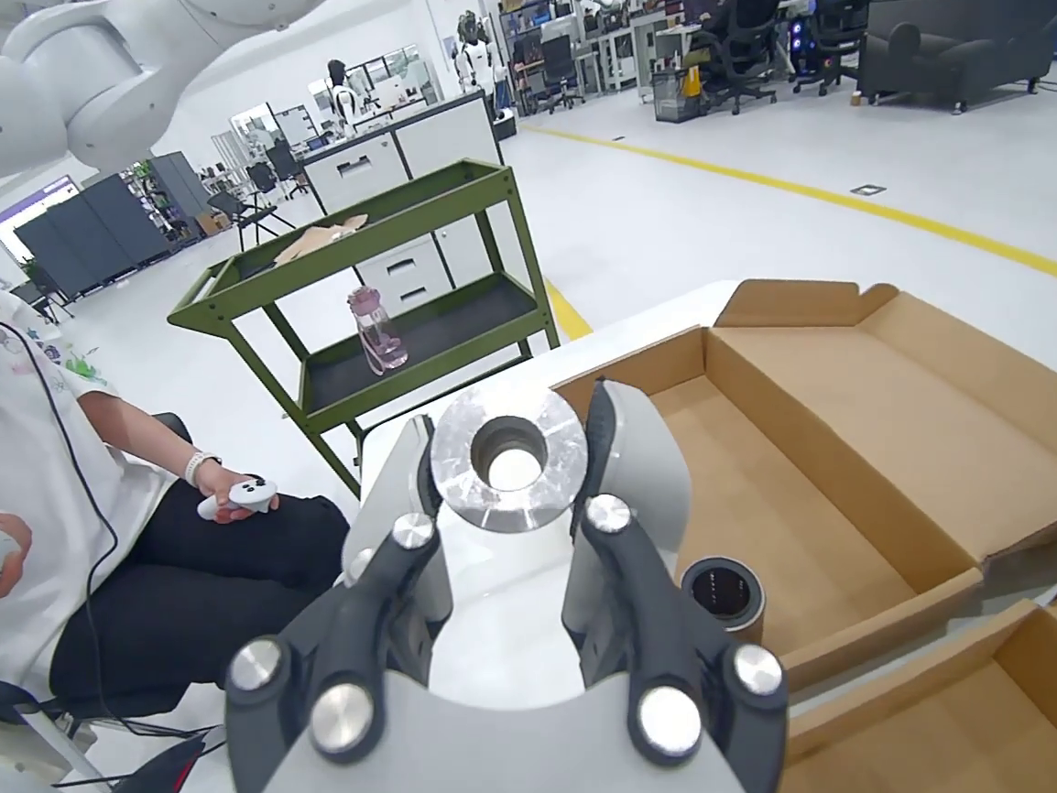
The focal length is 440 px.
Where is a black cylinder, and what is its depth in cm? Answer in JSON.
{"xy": [724, 592], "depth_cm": 28.5}
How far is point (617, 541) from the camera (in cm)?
8.5
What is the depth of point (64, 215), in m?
4.29
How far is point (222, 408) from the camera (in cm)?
215.4
